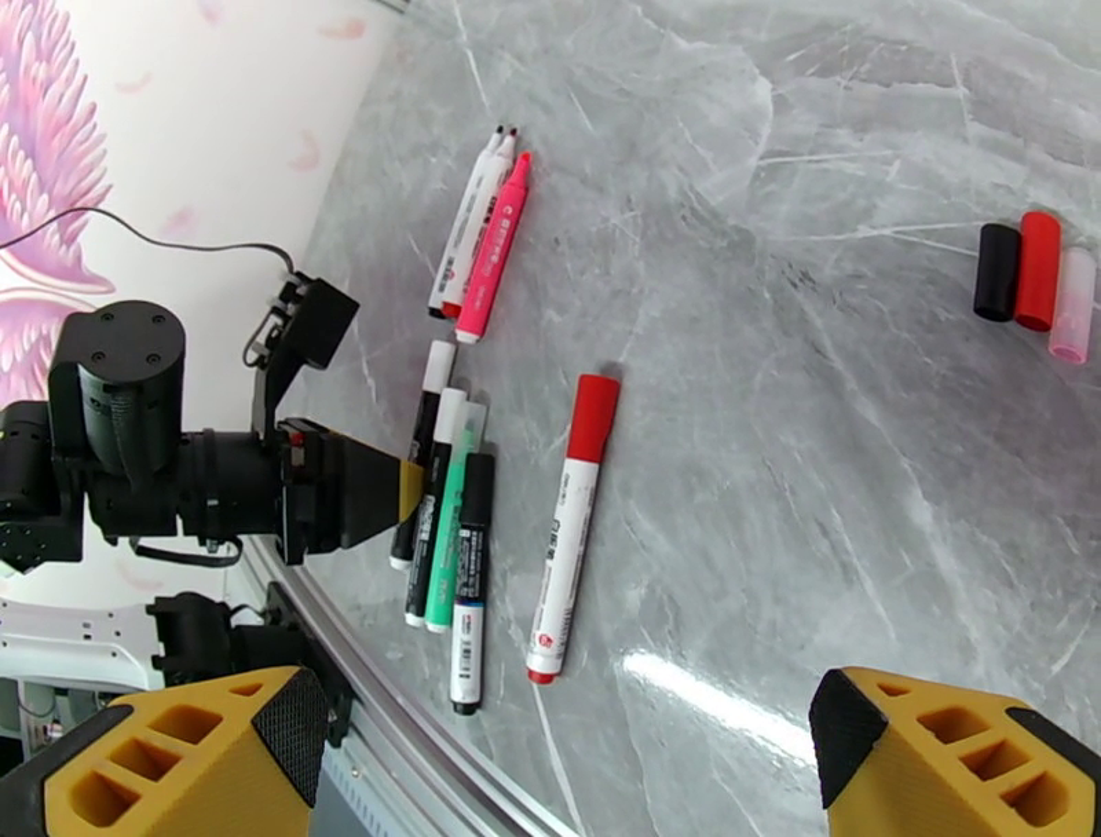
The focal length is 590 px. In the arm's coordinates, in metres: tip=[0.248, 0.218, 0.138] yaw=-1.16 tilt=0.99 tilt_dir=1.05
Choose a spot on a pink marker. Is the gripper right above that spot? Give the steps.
Pink marker: at (493, 248)
Where the gripper would land: (821, 626)
Offset right in the picture ≈ -0.161 m
Offset up in the picture ≈ 0.206 m
Picture right, in the arm's axes = (cos(yaw), sin(yaw)) = (cos(-1.16), sin(-1.16)) = (0.399, -0.917)
Picture up, in the arm's axes = (-sin(yaw), cos(yaw)) = (0.917, 0.399)
Move = offset right · picture right + offset up · picture up = -0.161 · (0.399, -0.917) + 0.206 · (0.917, 0.399) = (0.125, 0.230) m
New position = tip + move = (0.248, 0.218) + (0.125, 0.230) = (0.373, 0.448) m
Length of the move = √(0.125² + 0.230²) = 0.262 m
Lined up (within 0.02 m)? 0.262 ≥ 0.02, so no
